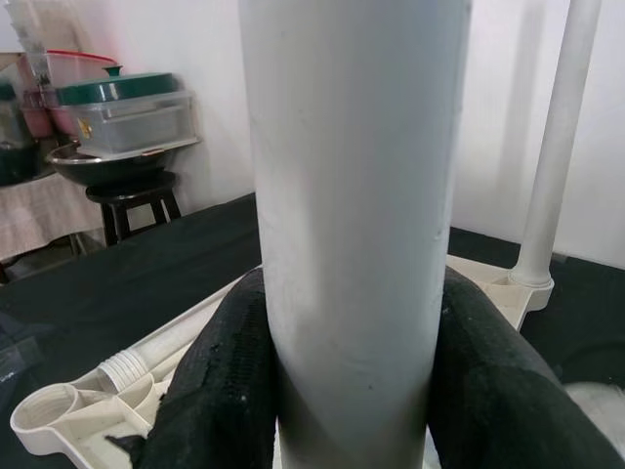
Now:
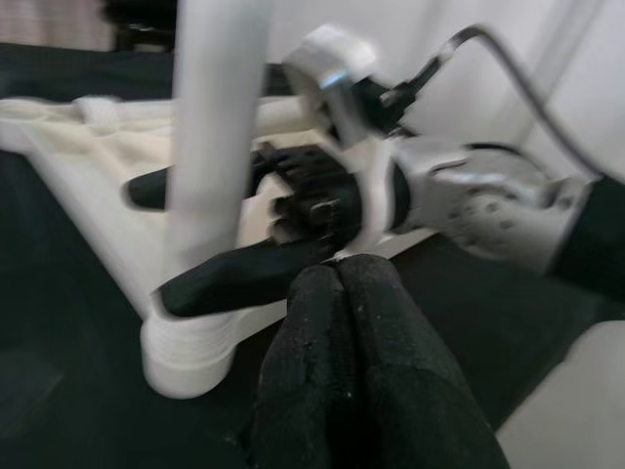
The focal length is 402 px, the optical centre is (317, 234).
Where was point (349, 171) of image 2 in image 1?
out of view
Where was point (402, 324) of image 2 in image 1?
on the gripper
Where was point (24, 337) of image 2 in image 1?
out of view
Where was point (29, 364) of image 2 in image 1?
out of view
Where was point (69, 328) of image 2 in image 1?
out of view
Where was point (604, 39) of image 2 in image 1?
out of view
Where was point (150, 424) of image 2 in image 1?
out of view
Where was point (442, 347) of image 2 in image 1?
on the gripper
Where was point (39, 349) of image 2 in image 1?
out of view
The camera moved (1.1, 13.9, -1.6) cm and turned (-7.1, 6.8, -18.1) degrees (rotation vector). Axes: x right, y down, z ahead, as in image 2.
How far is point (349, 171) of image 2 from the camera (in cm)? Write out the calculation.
In image 1: out of view, so can't triangulate
Depth ≈ 19.2 cm
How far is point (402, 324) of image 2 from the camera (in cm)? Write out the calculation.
In image 1: it moves with the camera, so can't triangulate
Depth ≈ 6.8 cm
